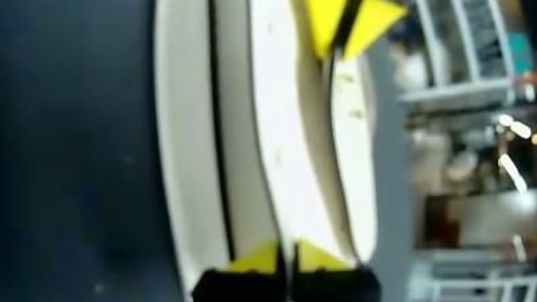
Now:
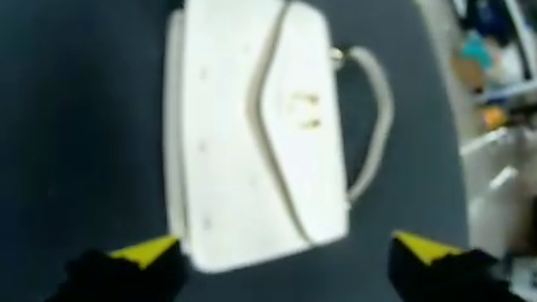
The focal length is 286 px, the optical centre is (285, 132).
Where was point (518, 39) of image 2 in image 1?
[426, 49]
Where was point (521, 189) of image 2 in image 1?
[412, 188]
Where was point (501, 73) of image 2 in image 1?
[404, 78]
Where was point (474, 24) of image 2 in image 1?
hidden
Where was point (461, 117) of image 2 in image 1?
hidden
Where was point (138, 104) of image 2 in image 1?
[116, 66]
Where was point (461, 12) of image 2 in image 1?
hidden
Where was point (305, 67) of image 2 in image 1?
hidden
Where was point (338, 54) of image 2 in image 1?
hidden
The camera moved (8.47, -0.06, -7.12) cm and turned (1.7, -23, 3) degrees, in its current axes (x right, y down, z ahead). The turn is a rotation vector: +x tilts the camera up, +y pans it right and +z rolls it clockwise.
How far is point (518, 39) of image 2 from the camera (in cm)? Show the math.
In image 1: (426, 49)
Lens distortion: too large to triangulate
Depth ≈ 187.9 cm
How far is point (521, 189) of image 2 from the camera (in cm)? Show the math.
In image 1: (412, 188)
Lens distortion: too large to triangulate
Depth ≈ 285.5 cm
